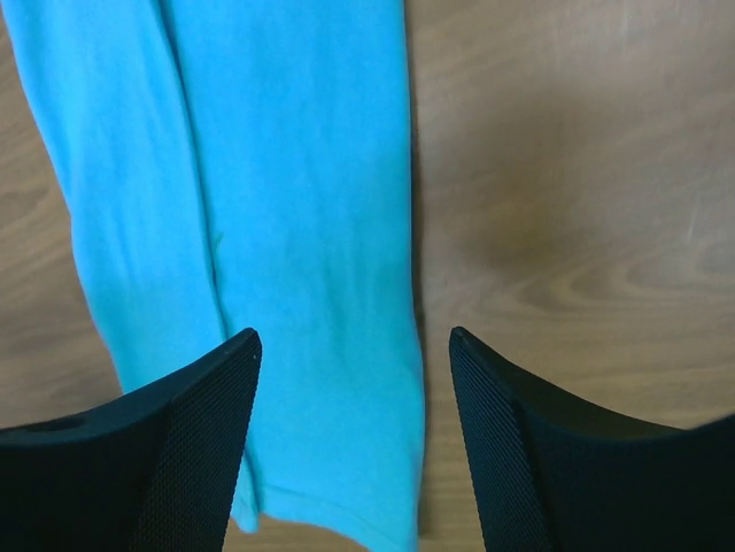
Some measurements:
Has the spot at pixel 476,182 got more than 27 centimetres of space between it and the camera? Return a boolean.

False

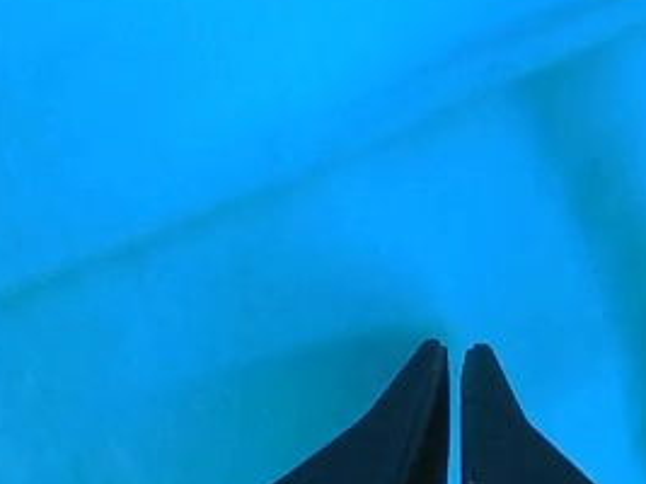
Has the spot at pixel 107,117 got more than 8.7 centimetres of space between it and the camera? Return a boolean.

True

